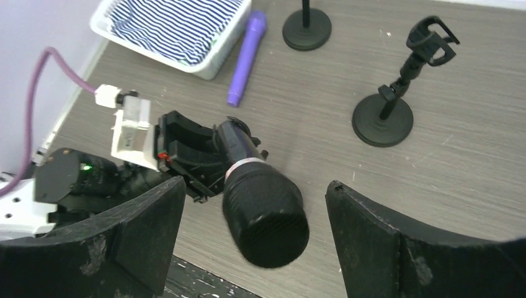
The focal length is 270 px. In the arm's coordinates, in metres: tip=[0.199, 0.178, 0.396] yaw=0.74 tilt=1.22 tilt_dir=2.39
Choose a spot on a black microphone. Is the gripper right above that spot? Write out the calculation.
Black microphone: at (263, 212)
Spot straight below the gripper: (300, 227)
Error right in the image ≈ 0.009 m (measured in the arm's xy plane; from this camera angle, the point appears left of the landing spot)
Error up in the image ≈ -0.018 m (measured in the arm's xy plane; from this camera angle, the point appears above the landing spot)
Image right, in the arm's axes = (cos(yaw), sin(yaw)) = (cos(0.74), sin(0.74)) = (0.738, 0.674)
Image up, in the arm's axes = (-sin(yaw), cos(yaw)) = (-0.674, 0.738)
Move = error right · image right + error up · image up = 0.009 · (0.738, 0.674) + (-0.018) · (-0.674, 0.738) = (0.019, -0.007) m
Goal = tip + move = (0.199, 0.178) + (0.019, -0.007) = (0.218, 0.171) m
Distance to move = √(0.019² + (-0.007)²) = 0.02025 m
Lined up (within 0.02 m)? 0.02025 ≥ 0.02, so no
